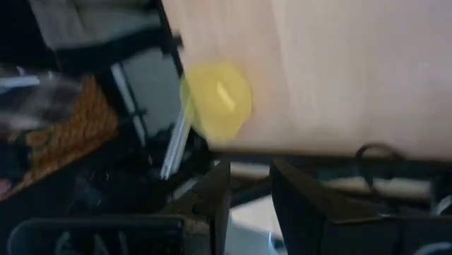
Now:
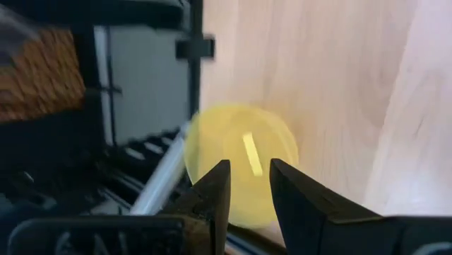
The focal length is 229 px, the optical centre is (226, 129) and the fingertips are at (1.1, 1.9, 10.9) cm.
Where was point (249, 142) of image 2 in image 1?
[221, 90]
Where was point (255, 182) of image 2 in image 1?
[232, 114]
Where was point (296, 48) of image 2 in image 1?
[223, 20]
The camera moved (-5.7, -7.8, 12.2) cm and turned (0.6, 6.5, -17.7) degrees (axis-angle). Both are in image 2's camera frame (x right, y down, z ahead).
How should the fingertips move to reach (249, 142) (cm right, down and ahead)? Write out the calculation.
Same point in image 1: (221, 90)
Lens distortion: small
Corrected for the turn = (221, 90) rotated by (-0.6, -6.5, 17.7) degrees = (207, 89)
Shift in y = 89 − 142 = -53 px
Pixels from centre = 89 − 129 = -40 px
Depth = (focal length × move down − pixels from centre × move ahead) / shift = (229 × (-7.8) − (-40) × 12.2) / (-53) = (-1786.2 − (-488)) / (-53) = -1298.2 / (-53) = 24.5 cm
Right of the camera = (x − centre x) × depth / focal length = (249 − 226) × 24.5 / 229 = 2.5 cm
Down from the camera = (y − centre y) × depth / focal length = (142 − 129) × 24.5 / 229 = 1.4 cm
Offset = (right, down, depth) − fingertips = (2.5, 1.4, 24.5) − (1.1, 1.9, 10.9) = (1.4, -0.5, 13.6) cm
Between the fingers? no
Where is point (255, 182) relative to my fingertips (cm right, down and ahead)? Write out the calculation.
Same point in image 1: (232, 114)
Lens distortion: small
Corrected for the turn = (232, 114) rotated by (-0.6, -6.5, 17.7) degrees = (210, 115)
Shift in y = 115 − 182 = -67 px
Pixels from centre = 115 − 129 = -14 px
Depth = (focal length × move down − pixels from centre × move ahead) / shift = (229 × (-7.8) − (-14) × 12.2) / (-67) = (-1786.2 − (-170.8)) / (-67) = -1615.4 / (-67) = 24.1 cm
Right of the camera = (x − centre x) × depth / focal length = (255 − 226) × 24.1 / 229 = 3.1 cm
Down from the camera = (y − centre y) × depth / focal length = (182 − 129) × 24.1 / 229 = 5.6 cm
Offset = (right, down, depth) − fingertips = (3.1, 5.6, 24.1) − (1.1, 1.9, 10.9) = (2.0, 3.7, 13.2) cm
Between the fingers? no
